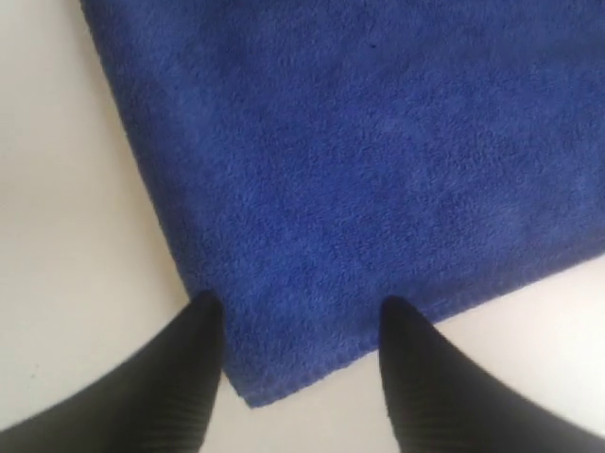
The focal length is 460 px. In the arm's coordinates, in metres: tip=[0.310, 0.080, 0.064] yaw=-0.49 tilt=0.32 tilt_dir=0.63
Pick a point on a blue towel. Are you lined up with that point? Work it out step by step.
Blue towel: pixel (341, 155)
Spot straight below the gripper: (276, 282)
Offset right in the image ≈ 0.026 m
Offset up in the image ≈ 0.048 m
Image right, in the arm's axes = (cos(yaw), sin(yaw)) = (cos(-0.49), sin(-0.49)) = (0.882, -0.471)
Image up, in the arm's axes = (-sin(yaw), cos(yaw)) = (0.471, 0.882)
Move = offset right × image right + offset up × image up = 0.026 × (0.882, -0.471) + 0.048 × (0.471, 0.882) = (0.046, 0.030) m
Goal = tip + move = (0.310, 0.080) + (0.046, 0.030) = (0.356, 0.110) m
Length of the move = √(0.046² + 0.030²) = 0.055 m
Lined up (within 0.02 m)? 0.055 ≥ 0.02, so no
